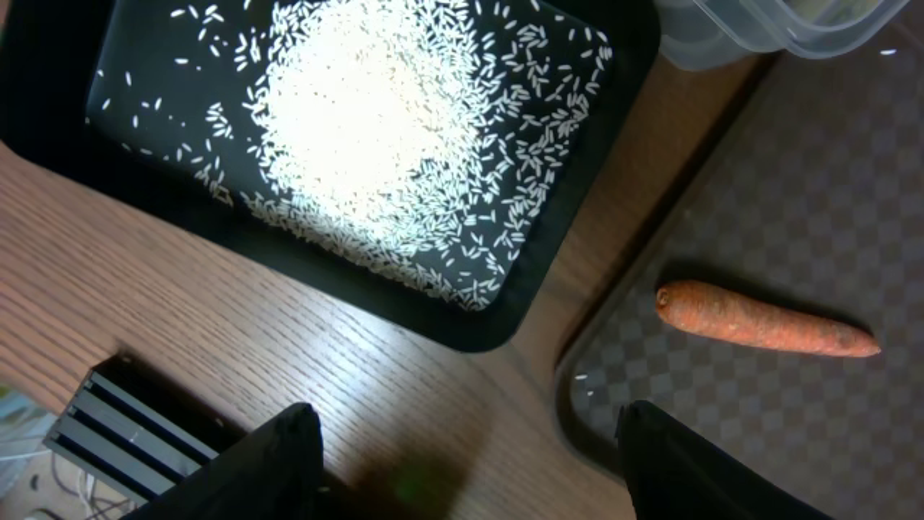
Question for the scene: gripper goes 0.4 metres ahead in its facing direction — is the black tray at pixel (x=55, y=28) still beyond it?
No.
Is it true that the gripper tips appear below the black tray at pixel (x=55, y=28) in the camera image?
Yes.
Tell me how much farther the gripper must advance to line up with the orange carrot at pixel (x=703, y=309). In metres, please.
0.135 metres in the pointing direction.
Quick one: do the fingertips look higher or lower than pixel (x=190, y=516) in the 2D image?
In the 2D image, the fingertips appear higher than pixel (x=190, y=516).
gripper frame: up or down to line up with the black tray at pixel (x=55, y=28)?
Move the gripper up.
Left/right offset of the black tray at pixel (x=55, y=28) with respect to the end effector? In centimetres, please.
About 19.7 centimetres left, I think.
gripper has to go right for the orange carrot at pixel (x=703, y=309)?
Yes.
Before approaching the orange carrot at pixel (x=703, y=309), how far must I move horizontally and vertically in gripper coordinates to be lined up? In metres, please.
It's 0.123 metres right and 0.056 metres down.
